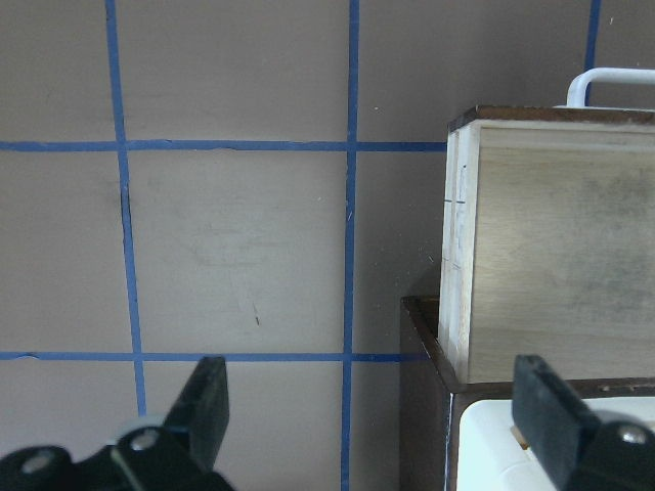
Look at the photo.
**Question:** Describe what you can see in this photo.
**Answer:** A grey-beige surface is marked with a grid of blue lines. On the right is a dark brown wooden box-like object with a pale wooden panel, near a white curved bar and a white item. Two dark gripper fingers reach in from the bottom edge.

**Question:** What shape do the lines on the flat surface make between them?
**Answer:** They cross to form roughly rectangular cells in a grid.

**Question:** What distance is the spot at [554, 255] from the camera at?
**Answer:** 39.8 cm

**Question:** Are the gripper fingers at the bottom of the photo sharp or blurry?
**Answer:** Somewhat blurry.

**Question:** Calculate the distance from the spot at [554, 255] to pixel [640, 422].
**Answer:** 14.3 cm

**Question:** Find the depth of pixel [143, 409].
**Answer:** 55.2 cm

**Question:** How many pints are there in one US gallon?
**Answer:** There are eight pints in one US gallon.

